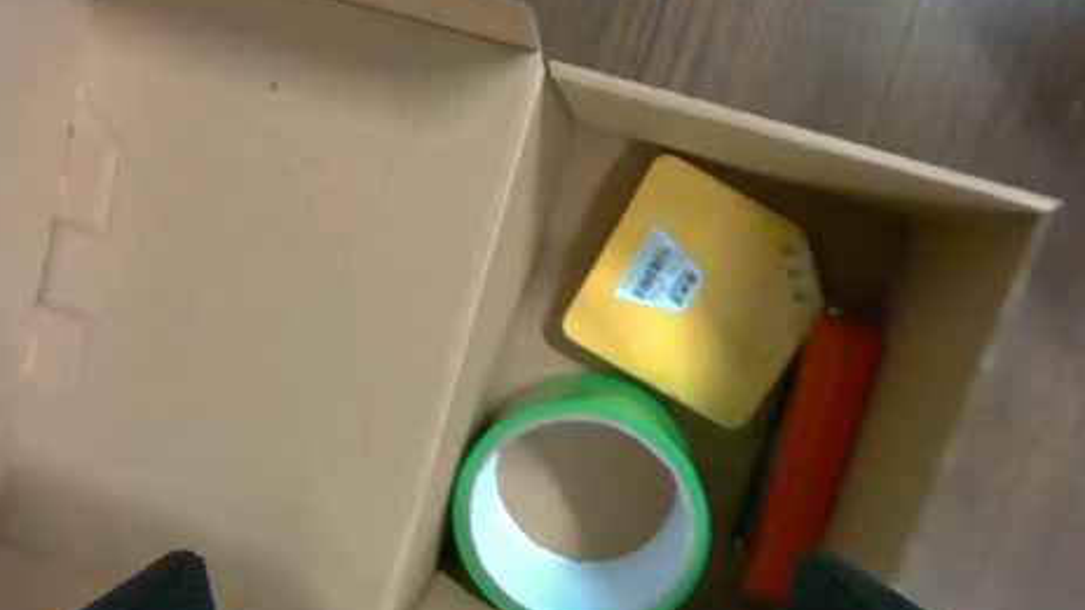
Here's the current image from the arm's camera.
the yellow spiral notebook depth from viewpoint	28.3 cm
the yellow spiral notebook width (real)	7.9 cm
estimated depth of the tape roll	28.8 cm
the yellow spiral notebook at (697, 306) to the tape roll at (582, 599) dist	11.9 cm
